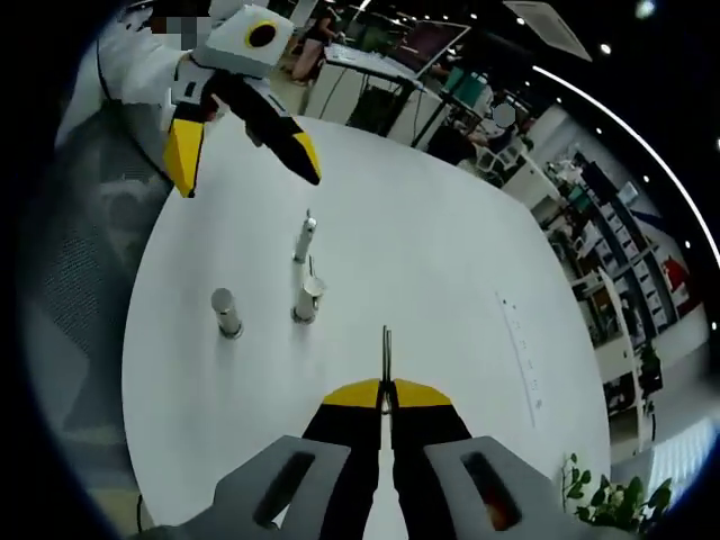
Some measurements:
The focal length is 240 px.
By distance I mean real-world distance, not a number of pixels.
The point at (x=212, y=174) lies at a distance from the point at (x=336, y=82) of about 184.8 centimetres.
In this image, the depth of the bare pin near (x=226, y=309) is roughly 15.1 centimetres.
The point at (x=547, y=300) lies at a distance from the bare pin near (x=226, y=309) of about 69.9 centimetres.
From the point at (x=261, y=347) to the point at (x=431, y=395) it is 17.9 centimetres.
The distance from the camera to the point at (x=336, y=82) is 146.1 centimetres.
In this image, the depth of the point at (x=412, y=136) is roughly 187.5 centimetres.
Of the two, the point at (x=300, y=315) and the point at (x=212, y=174), the farther is the point at (x=212, y=174).
The estimated distance from the point at (x=412, y=136) to the point at (x=300, y=315) is 213.1 centimetres.
